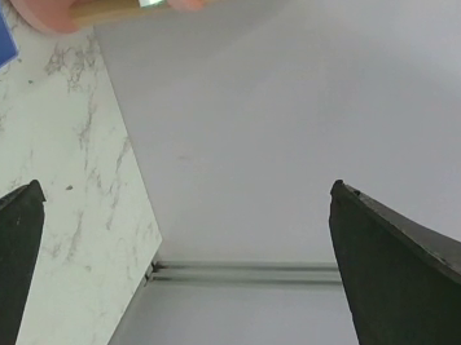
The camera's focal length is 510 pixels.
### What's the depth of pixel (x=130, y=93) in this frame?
Depth: 74.5 centimetres.

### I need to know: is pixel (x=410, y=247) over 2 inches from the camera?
Yes.

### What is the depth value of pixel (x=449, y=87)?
63.7 centimetres from the camera.

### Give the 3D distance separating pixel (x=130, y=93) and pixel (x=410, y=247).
They're about 68.5 centimetres apart.

